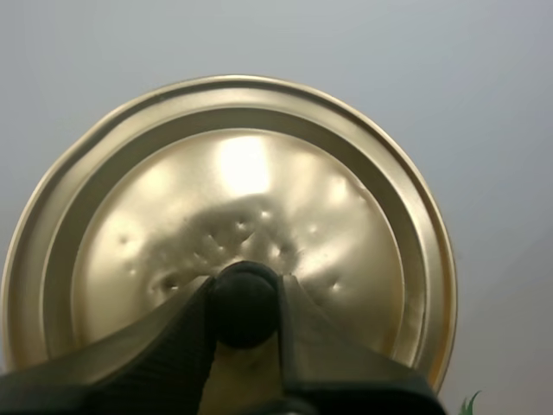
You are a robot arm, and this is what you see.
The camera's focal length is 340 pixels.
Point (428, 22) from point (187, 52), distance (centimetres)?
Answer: approximately 23.0 centimetres
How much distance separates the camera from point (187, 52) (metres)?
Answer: approximately 0.284 metres
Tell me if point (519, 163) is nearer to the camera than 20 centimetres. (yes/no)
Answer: no
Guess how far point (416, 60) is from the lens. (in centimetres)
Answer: approximately 32.1 centimetres
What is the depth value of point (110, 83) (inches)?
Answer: approximately 10.9 inches
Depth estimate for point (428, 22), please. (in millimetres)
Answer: approximately 321 millimetres
